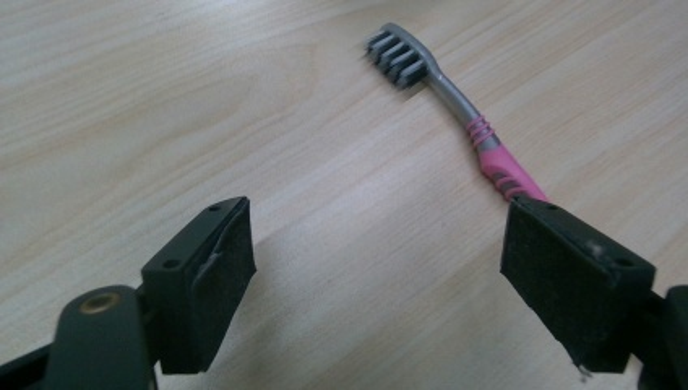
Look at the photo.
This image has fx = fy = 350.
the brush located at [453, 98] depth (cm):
13.9
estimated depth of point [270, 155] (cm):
13.1
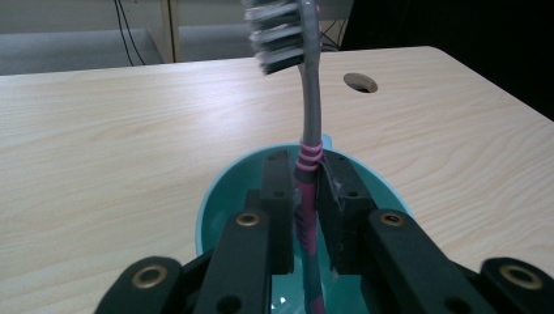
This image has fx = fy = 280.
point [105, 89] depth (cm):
29.1
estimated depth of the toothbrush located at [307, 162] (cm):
9.8
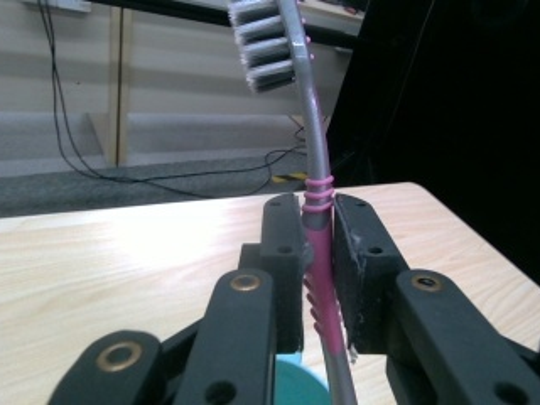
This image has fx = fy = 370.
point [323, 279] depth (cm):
10.0
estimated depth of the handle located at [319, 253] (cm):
9.9
